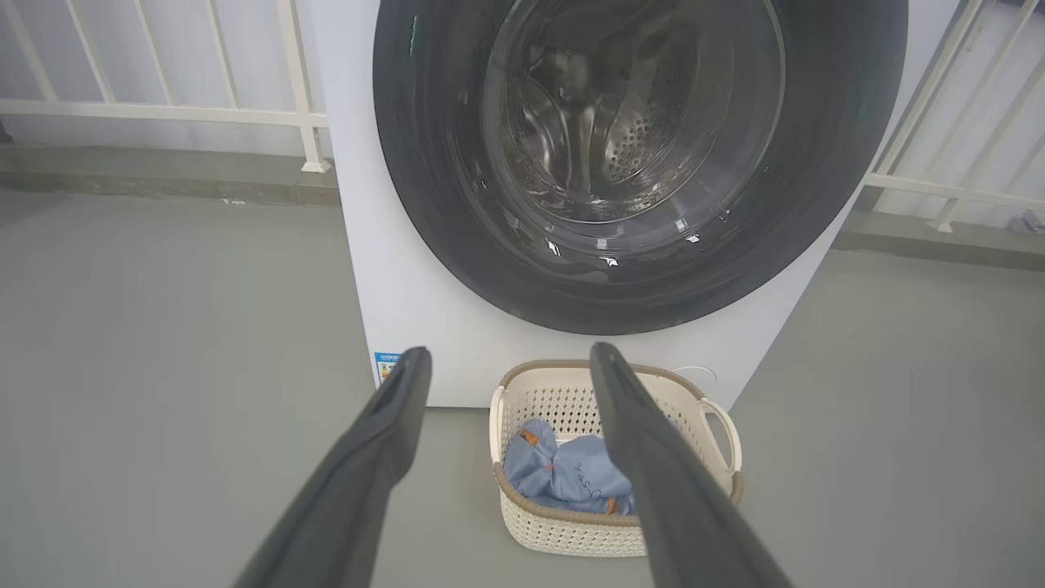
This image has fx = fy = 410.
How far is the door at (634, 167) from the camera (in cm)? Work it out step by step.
Actual size ≈ 45.1 cm
Edges: (387, 167), (867, 167)
Apparent size = 867 − 387 = 480 px
Depth = focal length × actual size / apparent size = 410 × 45.1 / 480 = 38.5 cm
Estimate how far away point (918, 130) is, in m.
1.190
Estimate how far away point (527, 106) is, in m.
0.413
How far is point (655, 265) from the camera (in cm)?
45.5
